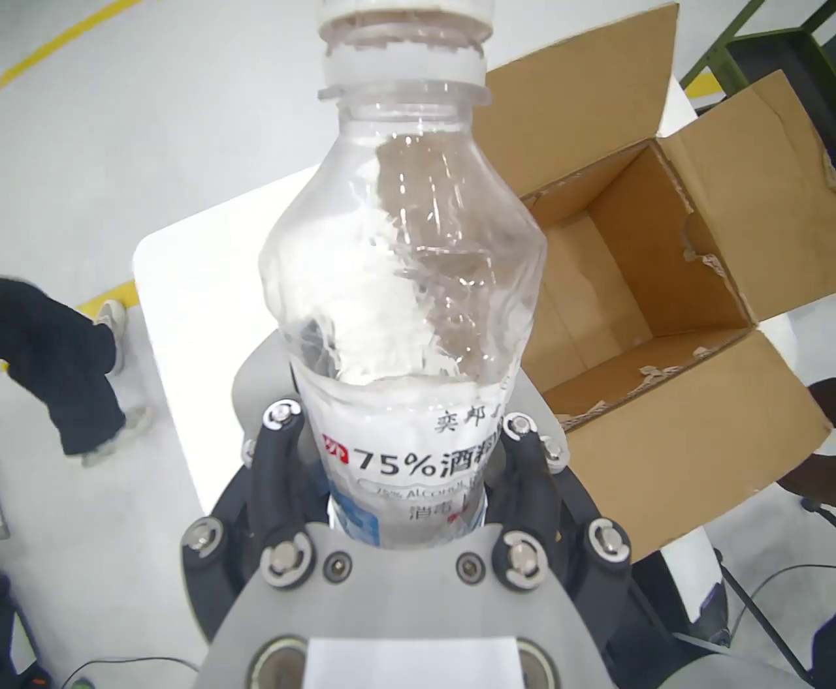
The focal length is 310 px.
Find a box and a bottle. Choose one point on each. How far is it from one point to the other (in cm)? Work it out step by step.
Box: at (701, 233), depth: about 32.2 cm
Bottle: at (401, 271), depth: about 6.7 cm
Offset across the image: about 34.2 cm
Depth offset = 32.2 - 6.7 = 25.5 cm
Straight-line distance = sqrt(offset across the image^2 + depth offset^2) = sqrt(34.2^2 + 25.5^2) = 42.7 cm
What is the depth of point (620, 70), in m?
0.260
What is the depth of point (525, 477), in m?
0.081
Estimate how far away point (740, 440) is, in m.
0.264
